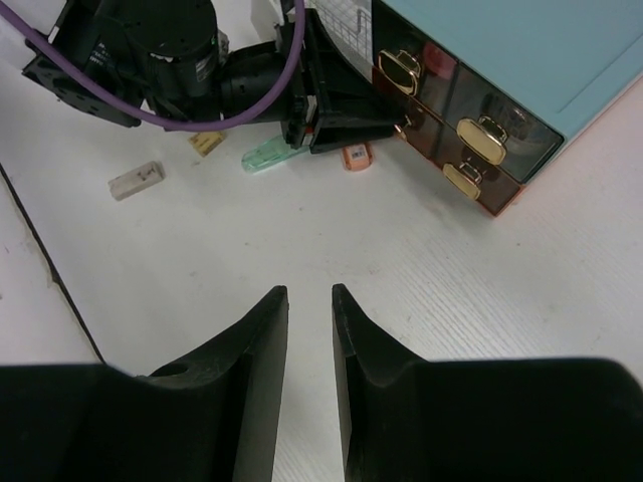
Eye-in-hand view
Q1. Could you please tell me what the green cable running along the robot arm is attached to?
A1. The cable is purple, not green.

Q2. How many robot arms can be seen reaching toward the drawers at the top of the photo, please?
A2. One robot arm

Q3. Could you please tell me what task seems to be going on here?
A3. A robot arm seems to be reaching for a drawer handle to open or close it.

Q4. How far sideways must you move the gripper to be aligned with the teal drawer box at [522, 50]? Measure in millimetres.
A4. For the fingers to line up with the teal drawer box at [522, 50], the hand should shift 131 millimetres to the right.

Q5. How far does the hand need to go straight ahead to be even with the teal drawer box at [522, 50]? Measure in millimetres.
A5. The axial distance from the jaws to the teal drawer box at [522, 50] is 169 millimetres.

